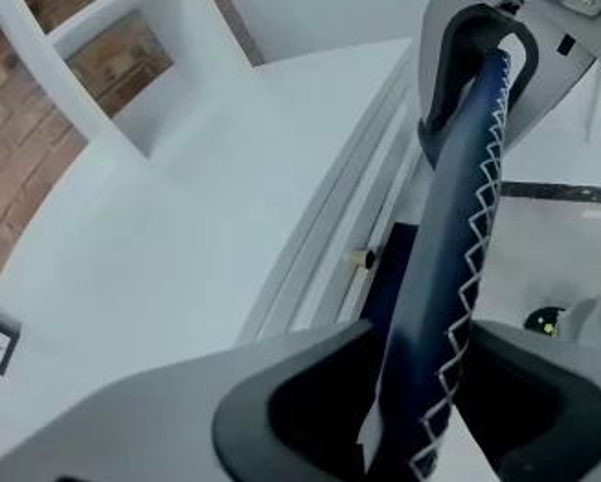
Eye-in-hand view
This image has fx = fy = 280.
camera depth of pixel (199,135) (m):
0.437
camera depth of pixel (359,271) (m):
0.318
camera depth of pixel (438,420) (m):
0.076
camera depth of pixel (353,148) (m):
0.261
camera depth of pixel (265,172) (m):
0.285
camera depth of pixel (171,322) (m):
0.245
